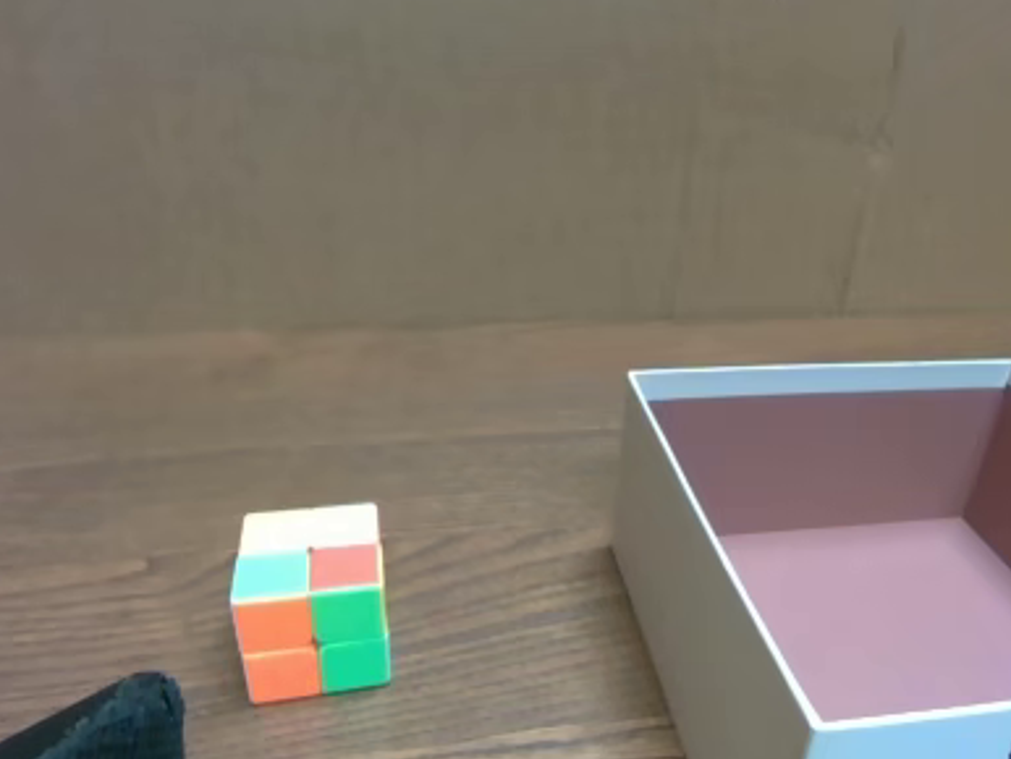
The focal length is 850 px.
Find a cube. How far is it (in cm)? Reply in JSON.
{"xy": [305, 600], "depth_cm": 28.4}
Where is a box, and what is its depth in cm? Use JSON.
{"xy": [910, 548], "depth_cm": 41.5}
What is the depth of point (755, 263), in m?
0.647
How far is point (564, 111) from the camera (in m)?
0.559
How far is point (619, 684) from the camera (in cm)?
32.7
